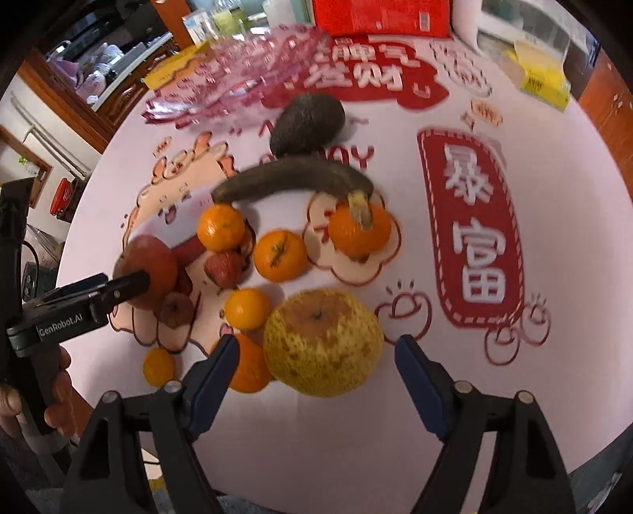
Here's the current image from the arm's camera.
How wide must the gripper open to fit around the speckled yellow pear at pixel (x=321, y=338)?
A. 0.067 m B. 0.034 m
A
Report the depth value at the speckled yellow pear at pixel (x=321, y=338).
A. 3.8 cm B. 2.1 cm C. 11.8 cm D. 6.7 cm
C
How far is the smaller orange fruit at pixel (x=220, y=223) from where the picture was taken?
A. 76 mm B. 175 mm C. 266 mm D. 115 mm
B
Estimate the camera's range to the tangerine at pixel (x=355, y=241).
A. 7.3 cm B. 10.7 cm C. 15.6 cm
C
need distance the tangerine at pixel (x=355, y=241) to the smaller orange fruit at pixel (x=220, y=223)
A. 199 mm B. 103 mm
B
